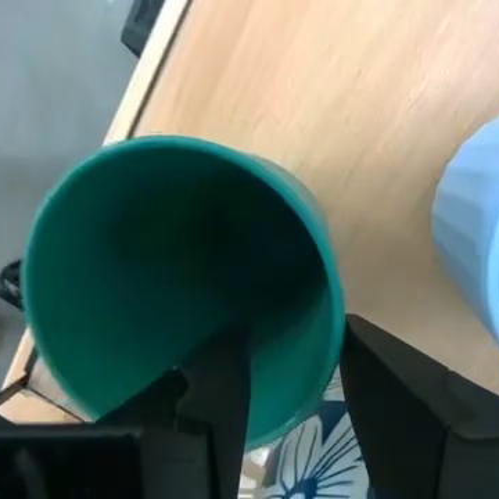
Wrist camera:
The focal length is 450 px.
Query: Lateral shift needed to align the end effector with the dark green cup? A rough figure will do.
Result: 0.04 metres to the left
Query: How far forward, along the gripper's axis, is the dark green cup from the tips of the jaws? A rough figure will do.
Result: 0.05 metres
